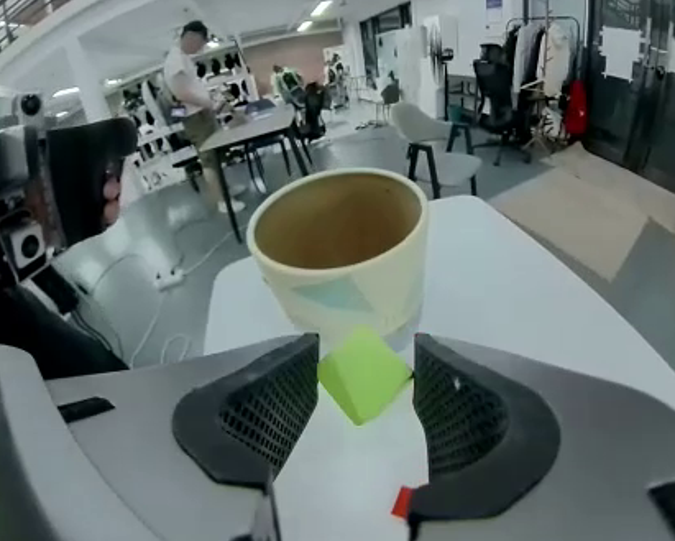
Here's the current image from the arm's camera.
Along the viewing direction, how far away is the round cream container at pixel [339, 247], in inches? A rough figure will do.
approx. 14in
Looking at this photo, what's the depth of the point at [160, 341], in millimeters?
approx. 1343mm
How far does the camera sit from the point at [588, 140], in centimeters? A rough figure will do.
approx. 176cm
